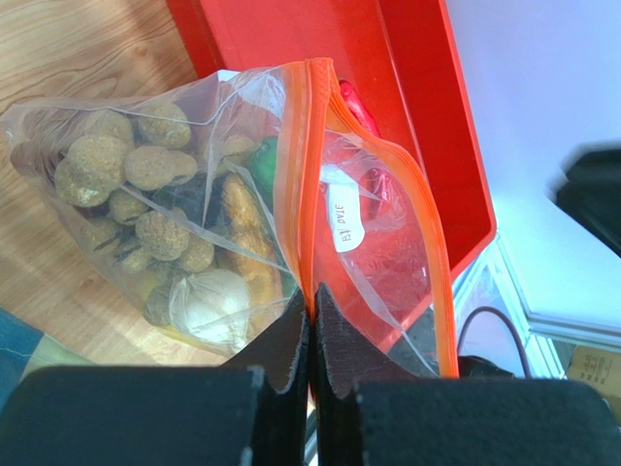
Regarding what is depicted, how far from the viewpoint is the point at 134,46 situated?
1.073 ft

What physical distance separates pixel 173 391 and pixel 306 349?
0.06m

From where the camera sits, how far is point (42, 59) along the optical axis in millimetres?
289

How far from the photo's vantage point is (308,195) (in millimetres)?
124

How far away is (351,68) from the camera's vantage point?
1.533 feet

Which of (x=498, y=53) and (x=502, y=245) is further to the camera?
(x=502, y=245)

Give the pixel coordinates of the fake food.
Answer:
(149,194)

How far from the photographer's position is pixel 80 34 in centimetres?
30.3

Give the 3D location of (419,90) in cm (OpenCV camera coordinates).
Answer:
(13.2, -17.2, 50.5)

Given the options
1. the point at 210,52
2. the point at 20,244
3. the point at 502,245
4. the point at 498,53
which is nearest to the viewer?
the point at 20,244

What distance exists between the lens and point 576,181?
0.492 feet

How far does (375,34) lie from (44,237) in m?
0.40

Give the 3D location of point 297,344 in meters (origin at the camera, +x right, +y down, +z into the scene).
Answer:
(-0.003, 0.024, 0.091)

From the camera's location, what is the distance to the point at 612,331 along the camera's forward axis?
2.184 ft

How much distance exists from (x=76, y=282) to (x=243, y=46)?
9.69 inches

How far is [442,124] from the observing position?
19.93 inches

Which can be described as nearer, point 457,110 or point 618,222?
point 618,222

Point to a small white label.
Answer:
[344, 215]

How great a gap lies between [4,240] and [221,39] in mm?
199
